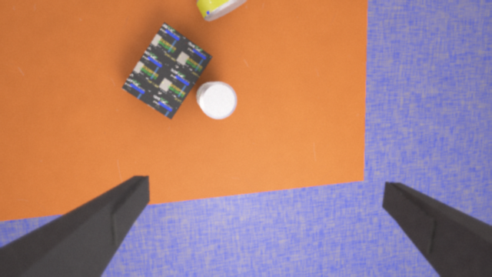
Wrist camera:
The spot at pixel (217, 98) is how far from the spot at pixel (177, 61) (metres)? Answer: 0.12
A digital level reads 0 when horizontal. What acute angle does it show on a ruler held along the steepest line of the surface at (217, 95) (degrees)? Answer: 0
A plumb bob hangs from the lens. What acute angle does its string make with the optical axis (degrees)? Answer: 15
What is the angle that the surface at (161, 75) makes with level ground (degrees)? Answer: 0
